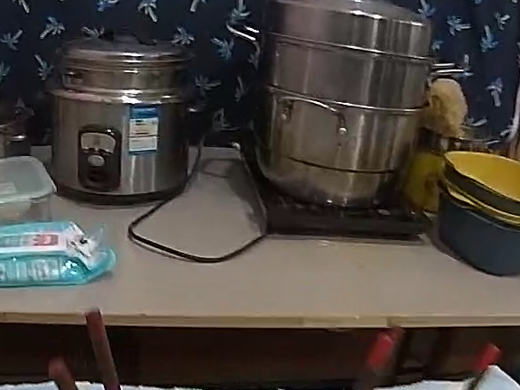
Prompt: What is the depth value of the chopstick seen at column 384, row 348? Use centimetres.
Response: 30.6 cm

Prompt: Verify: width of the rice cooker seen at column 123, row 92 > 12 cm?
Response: yes

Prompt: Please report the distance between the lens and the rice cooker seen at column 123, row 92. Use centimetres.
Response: 82.9 cm

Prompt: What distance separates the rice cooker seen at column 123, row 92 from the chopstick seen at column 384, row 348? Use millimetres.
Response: 661 mm

